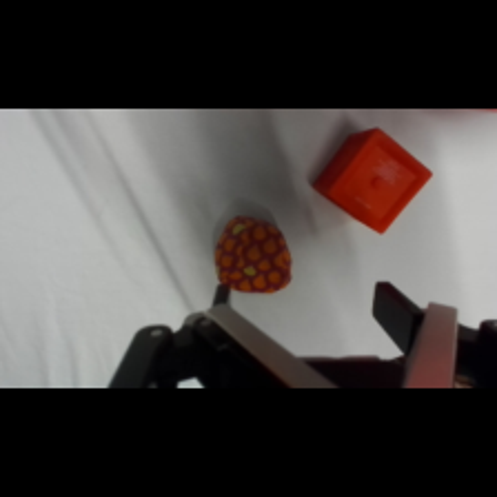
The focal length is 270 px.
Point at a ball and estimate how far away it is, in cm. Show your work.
Pixel: (251, 254)
Edges: (216, 254), (289, 254)
Span in pixels = 289 - 216 = 73 px
Actual span ≈ 6.0 cm
Distance from the camera = focal length × actual span / span in pixels = 270 × 6.0 / 73 = 22.2 cm
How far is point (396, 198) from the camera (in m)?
0.20
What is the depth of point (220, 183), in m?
0.24
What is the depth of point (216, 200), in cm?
24.7
